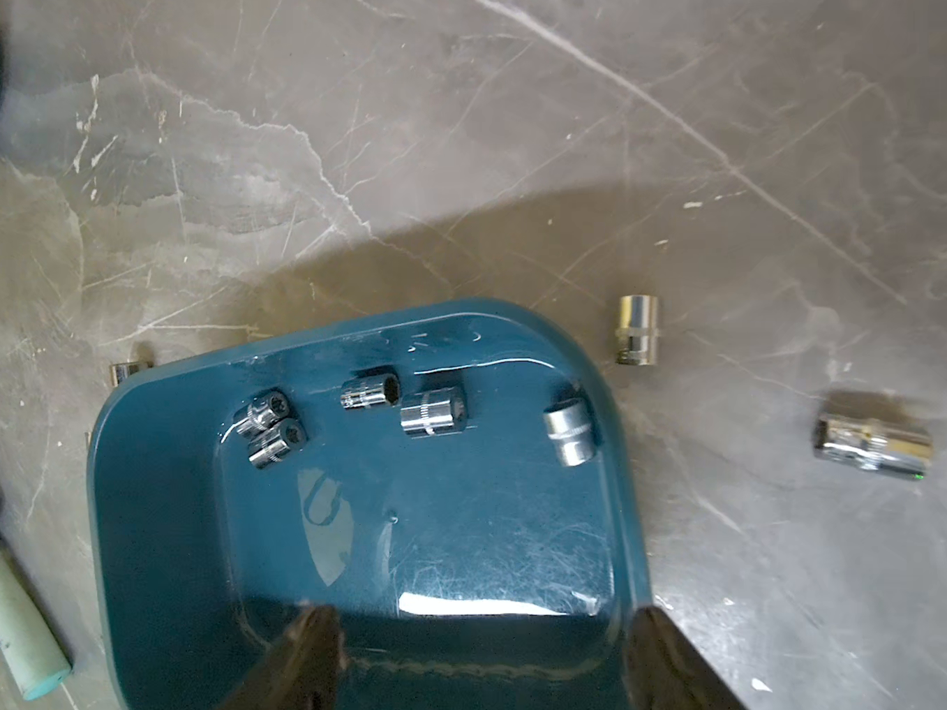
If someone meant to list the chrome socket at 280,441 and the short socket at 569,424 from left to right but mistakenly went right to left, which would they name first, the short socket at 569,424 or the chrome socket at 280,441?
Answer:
the short socket
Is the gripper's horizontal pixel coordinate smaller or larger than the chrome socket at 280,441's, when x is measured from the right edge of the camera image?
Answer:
smaller
